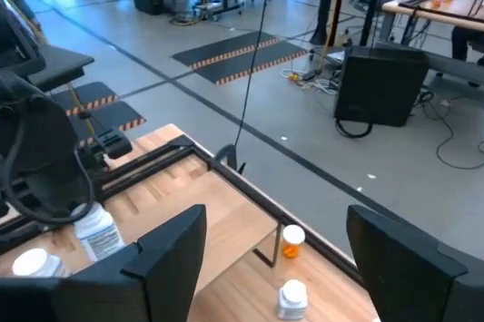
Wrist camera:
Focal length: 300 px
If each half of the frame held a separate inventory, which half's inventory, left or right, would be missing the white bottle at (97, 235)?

right

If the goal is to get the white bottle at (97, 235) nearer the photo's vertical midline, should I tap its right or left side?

left

